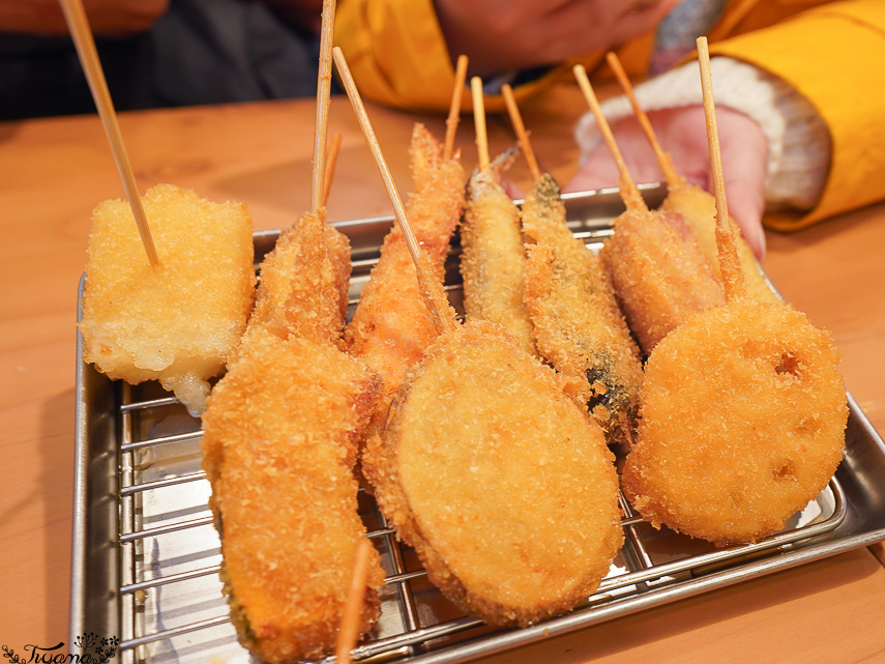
How broad is the fried food skewer at x=294, y=449?
A. 9.1 centimeters
B. 5.3 centimeters
C. 1.8 centimeters
D. 3.1 centimeters
D
How broad is the wooden skewer stick at x=396, y=201?
0.2 centimeters
If you measured the fried food skewer at x=294, y=449 with a tape, what would you get along its longest side?
A. 6.3 centimeters
B. 9.0 centimeters
C. 13.0 centimeters
C
Is the wooden skewer stick at x=396, y=201 or the knit cuff at x=749, y=99 the nearer one?
A. the wooden skewer stick
B. the knit cuff
A
